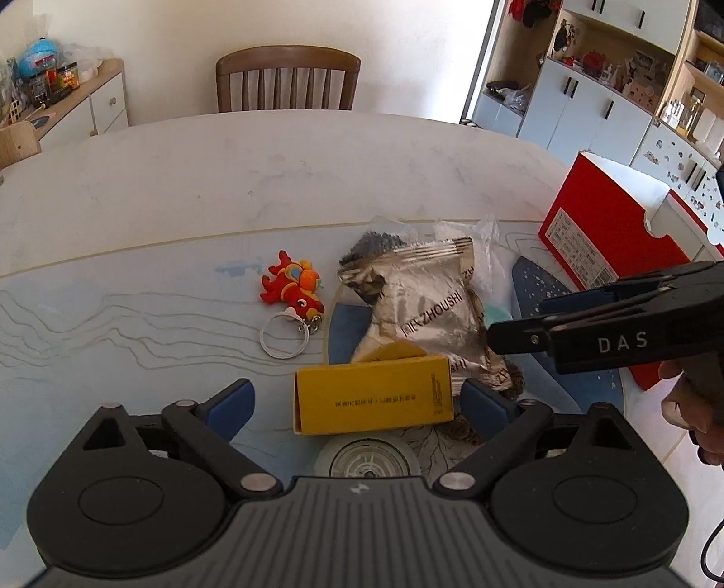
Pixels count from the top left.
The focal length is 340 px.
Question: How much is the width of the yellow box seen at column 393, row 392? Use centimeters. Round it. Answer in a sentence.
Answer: To fit around the yellow box seen at column 393, row 392, the fingers should spread 3 centimeters.

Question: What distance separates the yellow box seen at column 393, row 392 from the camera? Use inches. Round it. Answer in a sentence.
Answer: The camera is separated from the yellow box seen at column 393, row 392 by 6 inches.

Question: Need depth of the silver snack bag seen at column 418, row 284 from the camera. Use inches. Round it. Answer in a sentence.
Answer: The camera is separated from the silver snack bag seen at column 418, row 284 by 7 inches.

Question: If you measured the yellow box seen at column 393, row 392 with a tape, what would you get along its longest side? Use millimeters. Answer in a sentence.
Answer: Based on the photo, the length of the yellow box seen at column 393, row 392 is estimated at 69 millimeters.

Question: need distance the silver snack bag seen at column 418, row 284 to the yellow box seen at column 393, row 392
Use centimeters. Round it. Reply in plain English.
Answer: Straight-line distance, the silver snack bag seen at column 418, row 284 to the yellow box seen at column 393, row 392: 7 centimeters.

